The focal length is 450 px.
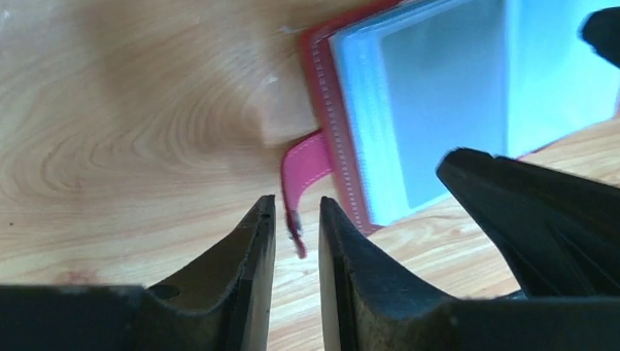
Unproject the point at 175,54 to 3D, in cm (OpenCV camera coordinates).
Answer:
(-4.4, -4.0, 14.2)

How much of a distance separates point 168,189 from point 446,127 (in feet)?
0.380

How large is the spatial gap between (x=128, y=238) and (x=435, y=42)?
0.455ft

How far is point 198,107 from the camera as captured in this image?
154mm

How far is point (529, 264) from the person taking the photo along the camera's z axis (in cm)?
12.3

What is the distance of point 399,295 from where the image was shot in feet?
0.237

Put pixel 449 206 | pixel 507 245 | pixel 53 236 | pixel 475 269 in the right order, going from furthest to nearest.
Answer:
pixel 475 269 > pixel 449 206 > pixel 53 236 > pixel 507 245

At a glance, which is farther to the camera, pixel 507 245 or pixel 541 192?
pixel 507 245

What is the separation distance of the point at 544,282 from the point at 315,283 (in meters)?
0.123

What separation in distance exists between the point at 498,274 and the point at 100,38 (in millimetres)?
259

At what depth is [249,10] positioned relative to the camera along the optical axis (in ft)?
0.471

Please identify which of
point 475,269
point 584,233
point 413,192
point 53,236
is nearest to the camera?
point 584,233

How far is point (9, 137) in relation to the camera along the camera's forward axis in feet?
0.448

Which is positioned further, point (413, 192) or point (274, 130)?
point (413, 192)

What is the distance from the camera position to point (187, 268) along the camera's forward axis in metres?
0.087

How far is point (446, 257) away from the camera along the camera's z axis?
0.255 m

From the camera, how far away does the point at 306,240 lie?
0.208 metres

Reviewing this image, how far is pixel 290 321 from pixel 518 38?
17.1cm

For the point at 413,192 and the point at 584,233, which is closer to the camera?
the point at 584,233

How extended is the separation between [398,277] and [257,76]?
97mm

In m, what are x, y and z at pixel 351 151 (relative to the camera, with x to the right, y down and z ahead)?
(0.017, -0.010, 0.180)

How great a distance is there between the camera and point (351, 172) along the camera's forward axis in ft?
0.611

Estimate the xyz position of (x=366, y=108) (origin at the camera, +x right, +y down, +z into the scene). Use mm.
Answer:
(21, -26, 169)
